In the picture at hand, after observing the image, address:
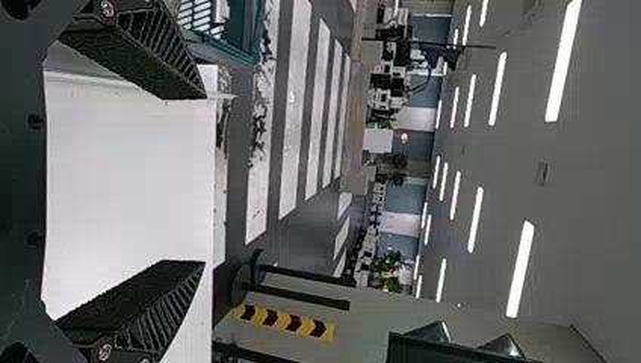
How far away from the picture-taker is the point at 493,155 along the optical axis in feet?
18.366

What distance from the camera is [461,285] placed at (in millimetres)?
6415

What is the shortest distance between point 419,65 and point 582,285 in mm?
9875

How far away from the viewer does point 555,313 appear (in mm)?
2987

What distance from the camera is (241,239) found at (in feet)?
8.317

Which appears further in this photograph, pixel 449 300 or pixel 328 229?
pixel 449 300

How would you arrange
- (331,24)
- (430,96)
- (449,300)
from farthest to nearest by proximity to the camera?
(430,96)
(449,300)
(331,24)

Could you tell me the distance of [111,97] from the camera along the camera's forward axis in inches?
15.84

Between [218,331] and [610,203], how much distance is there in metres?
3.080

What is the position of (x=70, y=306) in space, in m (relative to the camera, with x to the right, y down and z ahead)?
(-0.295, 0.149, 0.383)

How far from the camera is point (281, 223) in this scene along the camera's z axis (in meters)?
3.455

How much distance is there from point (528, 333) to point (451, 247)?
220.35 inches

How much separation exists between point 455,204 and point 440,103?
5329 mm

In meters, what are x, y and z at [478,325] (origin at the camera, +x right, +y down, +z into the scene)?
(1.282, 1.188, 2.646)

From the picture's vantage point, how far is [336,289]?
306.9cm

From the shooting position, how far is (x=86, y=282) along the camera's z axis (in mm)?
398

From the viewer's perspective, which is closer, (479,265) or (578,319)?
(578,319)
